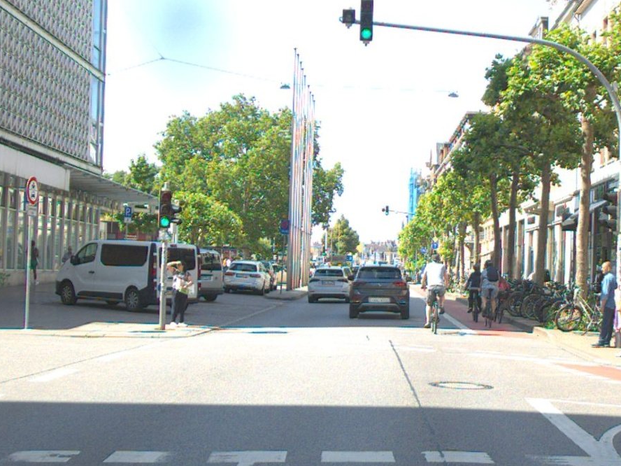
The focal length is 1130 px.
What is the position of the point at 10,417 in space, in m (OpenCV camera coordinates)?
(-2.99, 1.76, 11.51)

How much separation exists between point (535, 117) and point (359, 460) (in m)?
28.1

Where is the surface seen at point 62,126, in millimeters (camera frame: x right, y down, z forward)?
(-9993, -4094, 46601)

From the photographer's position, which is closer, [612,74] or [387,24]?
[387,24]

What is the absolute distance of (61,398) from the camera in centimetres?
1277

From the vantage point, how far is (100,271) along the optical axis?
33457mm

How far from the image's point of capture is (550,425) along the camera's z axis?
441 inches

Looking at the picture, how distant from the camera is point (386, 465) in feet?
28.7

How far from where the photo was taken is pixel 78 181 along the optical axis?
47.3 meters

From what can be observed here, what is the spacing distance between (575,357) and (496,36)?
702 cm

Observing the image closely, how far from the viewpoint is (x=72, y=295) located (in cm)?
3439

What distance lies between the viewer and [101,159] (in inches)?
2114

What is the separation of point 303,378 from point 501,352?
650 centimetres

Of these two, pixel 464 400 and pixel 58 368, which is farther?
pixel 58 368

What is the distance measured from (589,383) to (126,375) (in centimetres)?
638

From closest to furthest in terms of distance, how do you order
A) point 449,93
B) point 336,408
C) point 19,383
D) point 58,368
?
point 336,408 → point 19,383 → point 58,368 → point 449,93

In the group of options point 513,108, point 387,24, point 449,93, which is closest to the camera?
point 387,24

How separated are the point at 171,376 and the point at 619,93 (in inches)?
566

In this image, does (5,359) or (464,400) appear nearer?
(464,400)

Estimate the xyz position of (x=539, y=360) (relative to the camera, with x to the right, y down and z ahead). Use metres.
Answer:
(3.97, 2.11, 19.30)

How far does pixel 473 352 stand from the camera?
20.4m

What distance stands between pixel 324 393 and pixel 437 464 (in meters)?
4.73

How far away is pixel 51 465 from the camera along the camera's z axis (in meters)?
8.80
